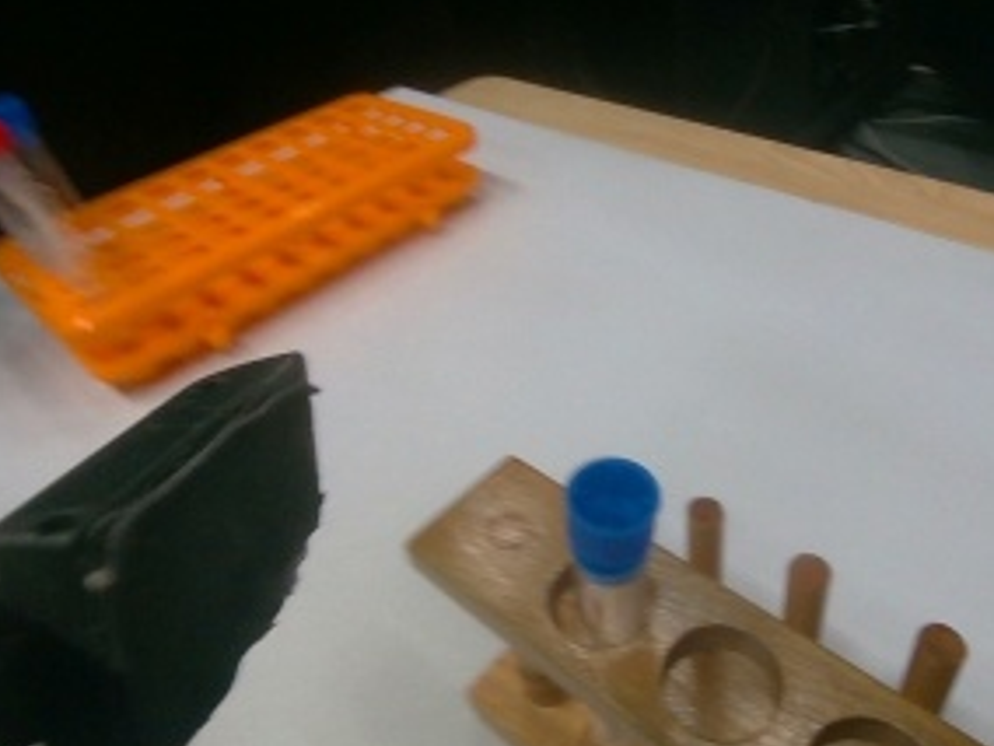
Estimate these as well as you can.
### From where this photo was taken, how far away is the blue-capped test tube at (614, 488) (cm)? No need to be exact. Digits only.
13

### For the blue-capped test tube at (614, 488), is its width over 3 cm? Answer yes or no.
No.

